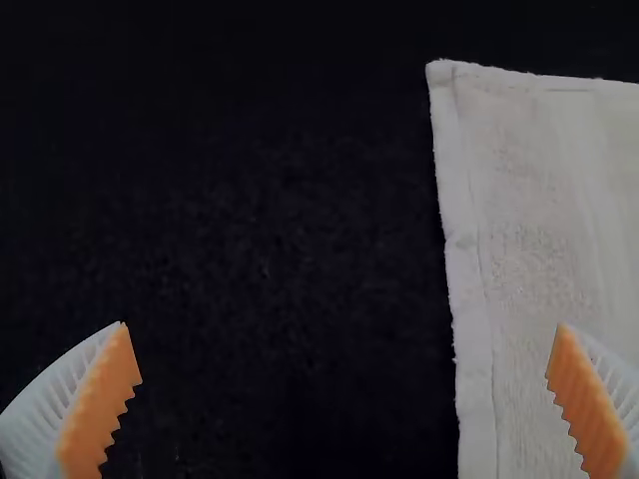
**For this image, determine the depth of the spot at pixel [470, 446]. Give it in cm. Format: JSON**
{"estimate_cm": 18.0}

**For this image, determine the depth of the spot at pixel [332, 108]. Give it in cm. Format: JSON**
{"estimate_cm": 23.2}

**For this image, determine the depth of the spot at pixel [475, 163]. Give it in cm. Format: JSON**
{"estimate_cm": 22.0}

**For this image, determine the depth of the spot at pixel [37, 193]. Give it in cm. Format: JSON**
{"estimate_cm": 21.9}

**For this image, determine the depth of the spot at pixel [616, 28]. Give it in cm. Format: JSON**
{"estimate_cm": 25.7}

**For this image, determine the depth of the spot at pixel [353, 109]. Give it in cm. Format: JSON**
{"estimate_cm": 23.2}

